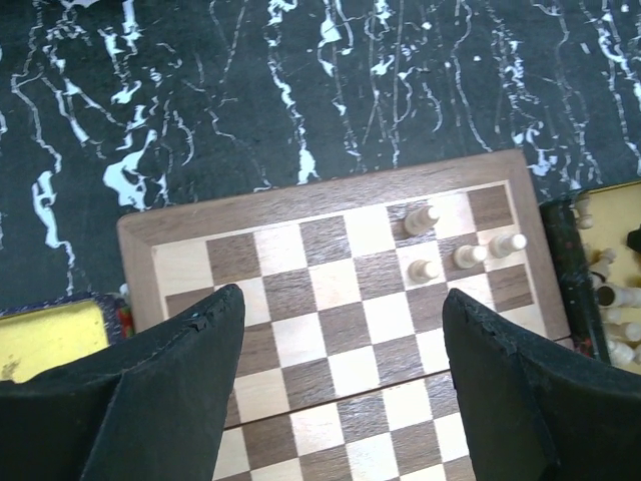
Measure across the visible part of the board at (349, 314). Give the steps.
Real size ≈ 14.3 cm
Edge pixels: (326, 181), (363, 394)
Size in the image = √((363 − 326)² + (394 − 181)²) = 216 px
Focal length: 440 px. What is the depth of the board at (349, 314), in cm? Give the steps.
Depth = focal length × real size / size in the image = 440 × 14.3 / 216 = 29.1 cm
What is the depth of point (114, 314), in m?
0.249
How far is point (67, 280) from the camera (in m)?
0.285
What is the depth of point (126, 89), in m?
0.304
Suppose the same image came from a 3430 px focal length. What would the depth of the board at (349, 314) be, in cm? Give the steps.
Depth = focal length × real size / size in the image = 3430 × 14.3 / 216 = 227.1 cm
